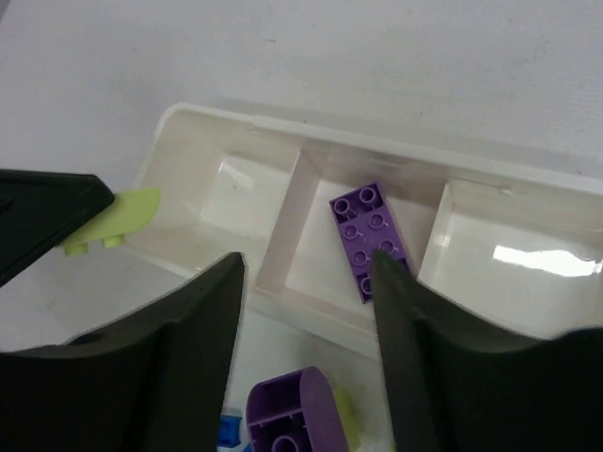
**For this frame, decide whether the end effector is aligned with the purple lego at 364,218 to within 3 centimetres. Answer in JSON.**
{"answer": false}

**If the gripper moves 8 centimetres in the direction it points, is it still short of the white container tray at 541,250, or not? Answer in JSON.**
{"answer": false}

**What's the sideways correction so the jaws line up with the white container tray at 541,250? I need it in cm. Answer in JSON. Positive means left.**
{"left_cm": -12.1}

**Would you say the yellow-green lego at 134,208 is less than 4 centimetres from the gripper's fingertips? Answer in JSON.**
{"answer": false}

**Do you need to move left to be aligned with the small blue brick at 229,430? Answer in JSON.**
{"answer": true}

